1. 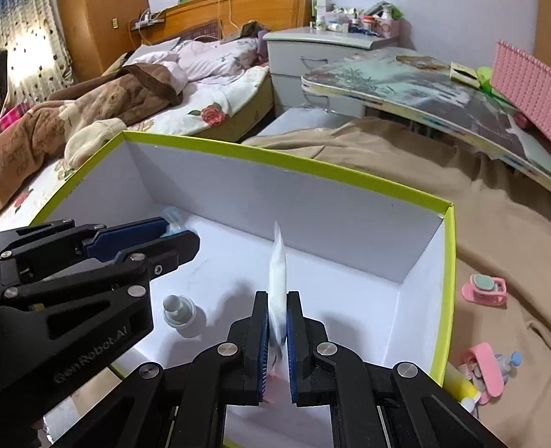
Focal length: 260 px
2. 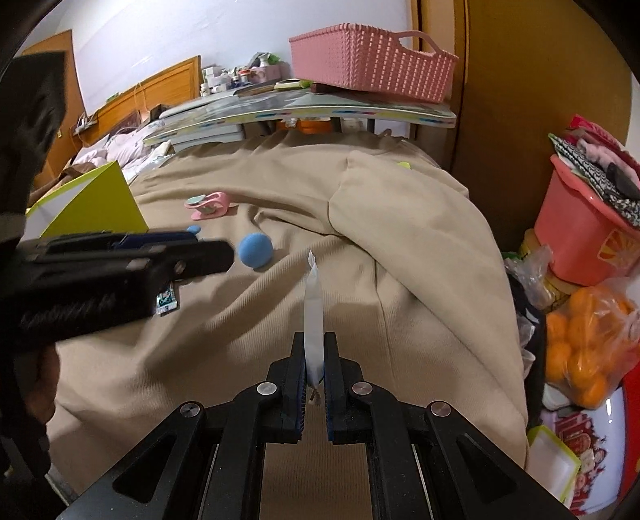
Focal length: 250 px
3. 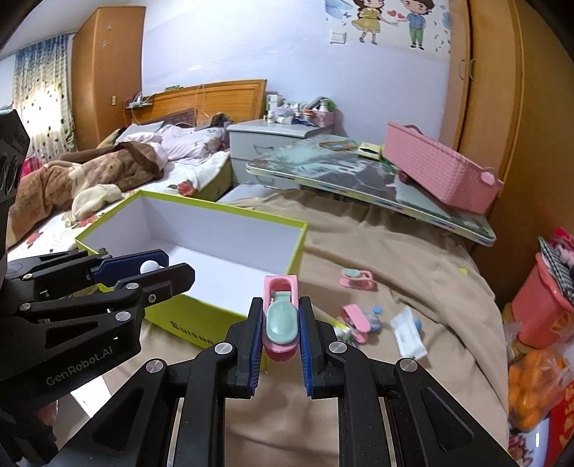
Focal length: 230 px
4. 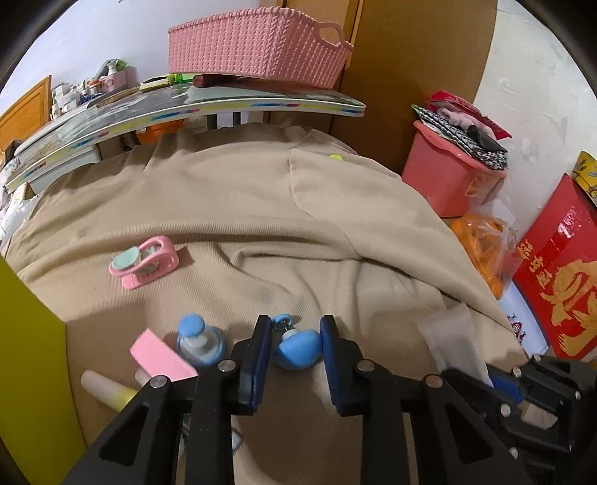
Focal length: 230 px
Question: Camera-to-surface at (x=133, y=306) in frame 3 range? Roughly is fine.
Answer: About 86 millimetres

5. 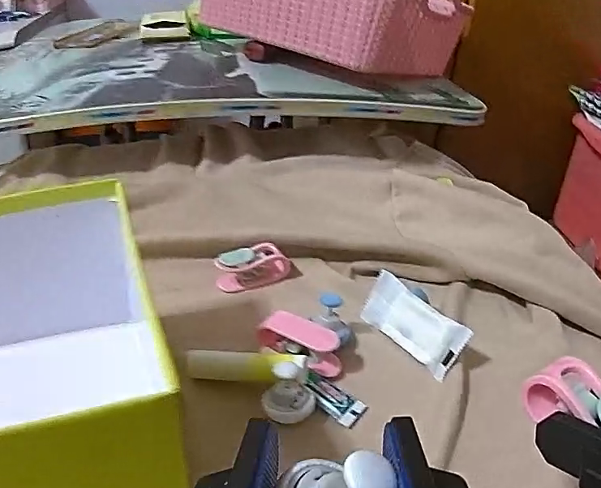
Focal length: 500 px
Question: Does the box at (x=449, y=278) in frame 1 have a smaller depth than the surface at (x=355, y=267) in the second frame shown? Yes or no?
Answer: Yes

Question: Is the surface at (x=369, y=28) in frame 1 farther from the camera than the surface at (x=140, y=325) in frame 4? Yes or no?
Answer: Yes

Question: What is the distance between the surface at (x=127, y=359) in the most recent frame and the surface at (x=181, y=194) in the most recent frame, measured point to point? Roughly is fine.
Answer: About 191 millimetres

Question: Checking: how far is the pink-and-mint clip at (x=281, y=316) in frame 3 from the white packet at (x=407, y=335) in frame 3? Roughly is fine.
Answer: About 207 millimetres

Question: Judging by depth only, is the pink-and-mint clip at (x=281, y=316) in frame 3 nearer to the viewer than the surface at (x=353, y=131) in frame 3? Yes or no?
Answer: Yes

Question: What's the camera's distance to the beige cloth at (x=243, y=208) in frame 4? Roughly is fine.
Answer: About 186 millimetres

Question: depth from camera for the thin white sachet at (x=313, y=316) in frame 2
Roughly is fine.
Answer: About 107 millimetres

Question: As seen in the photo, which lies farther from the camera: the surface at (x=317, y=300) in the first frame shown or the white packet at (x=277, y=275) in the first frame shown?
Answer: The surface at (x=317, y=300) in the first frame shown

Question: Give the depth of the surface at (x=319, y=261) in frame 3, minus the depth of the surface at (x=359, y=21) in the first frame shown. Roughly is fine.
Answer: -401 millimetres

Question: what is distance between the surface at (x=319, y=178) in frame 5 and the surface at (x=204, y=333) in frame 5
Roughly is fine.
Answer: About 208 millimetres

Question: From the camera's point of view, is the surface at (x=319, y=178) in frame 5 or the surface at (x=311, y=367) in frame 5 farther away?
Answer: The surface at (x=319, y=178) in frame 5

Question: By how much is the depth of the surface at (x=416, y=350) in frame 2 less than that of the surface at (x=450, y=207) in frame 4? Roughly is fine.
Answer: 372 millimetres

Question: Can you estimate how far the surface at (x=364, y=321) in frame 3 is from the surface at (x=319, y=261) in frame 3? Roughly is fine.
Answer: About 134 millimetres

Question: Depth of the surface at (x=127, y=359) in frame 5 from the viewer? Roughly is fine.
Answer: About 263 millimetres

